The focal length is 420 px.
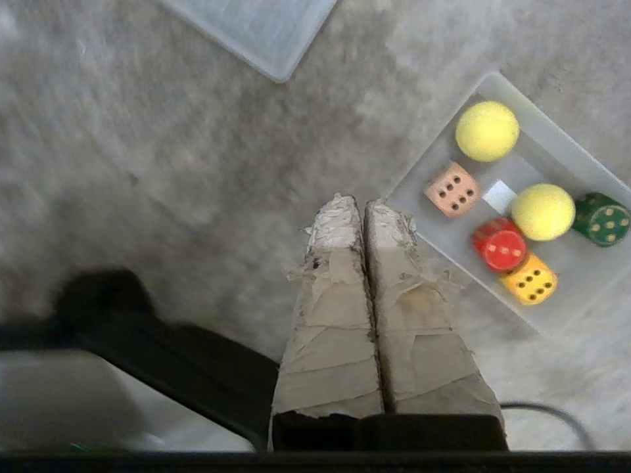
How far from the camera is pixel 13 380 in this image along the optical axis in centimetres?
34.3

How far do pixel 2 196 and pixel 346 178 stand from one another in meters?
0.458

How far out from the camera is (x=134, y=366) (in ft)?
1.104

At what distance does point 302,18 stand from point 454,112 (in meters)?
0.204

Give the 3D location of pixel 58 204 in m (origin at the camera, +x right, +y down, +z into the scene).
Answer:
(-0.340, -0.042, 0.560)

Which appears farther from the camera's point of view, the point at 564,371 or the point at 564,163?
the point at 564,371

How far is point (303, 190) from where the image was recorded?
0.525m

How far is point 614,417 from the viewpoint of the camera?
0.565 metres

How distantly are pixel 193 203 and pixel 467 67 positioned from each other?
36.7 centimetres

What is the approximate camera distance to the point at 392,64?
0.481 metres

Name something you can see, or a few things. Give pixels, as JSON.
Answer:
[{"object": "thin black cable", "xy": [553, 410]}]

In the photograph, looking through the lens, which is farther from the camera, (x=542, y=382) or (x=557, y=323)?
(x=542, y=382)

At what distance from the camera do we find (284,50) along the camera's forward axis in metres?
0.487

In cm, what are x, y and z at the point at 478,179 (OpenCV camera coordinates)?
(19.4, -6.8, 50.0)

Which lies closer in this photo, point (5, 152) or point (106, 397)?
point (106, 397)

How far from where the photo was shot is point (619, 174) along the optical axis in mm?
489

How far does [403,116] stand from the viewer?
49.4cm

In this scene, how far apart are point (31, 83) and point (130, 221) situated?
204mm
